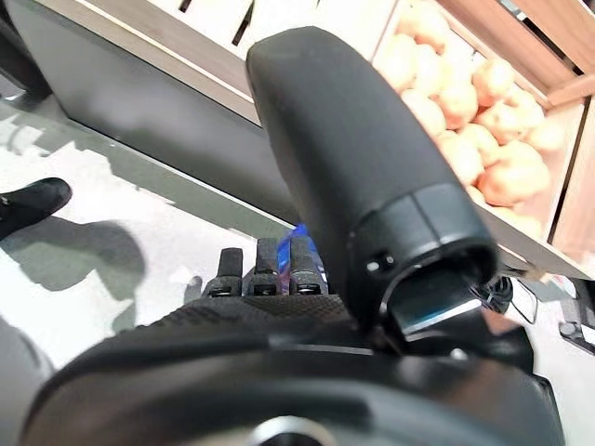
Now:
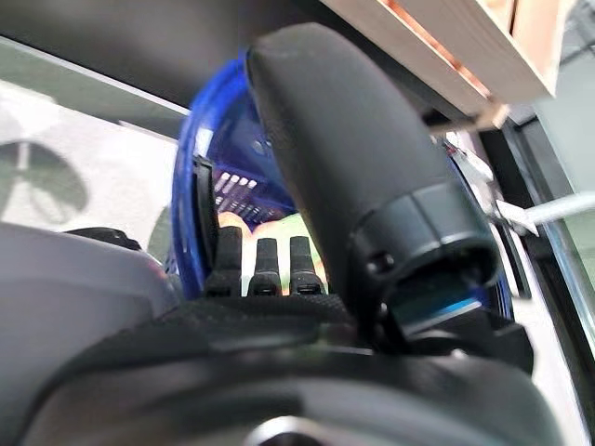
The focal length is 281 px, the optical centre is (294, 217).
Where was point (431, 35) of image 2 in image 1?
hidden
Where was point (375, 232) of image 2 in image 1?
on the gripper
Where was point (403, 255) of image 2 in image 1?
on the gripper
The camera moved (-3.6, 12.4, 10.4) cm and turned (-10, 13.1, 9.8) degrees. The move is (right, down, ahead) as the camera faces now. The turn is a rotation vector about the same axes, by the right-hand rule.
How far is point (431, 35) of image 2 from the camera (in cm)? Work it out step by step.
Match in image 1: hidden, so can't triangulate
Depth ≈ 35.5 cm
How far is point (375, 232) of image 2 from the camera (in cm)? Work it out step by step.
Match in image 1: it moves with the camera, so can't triangulate
Depth ≈ 5.3 cm
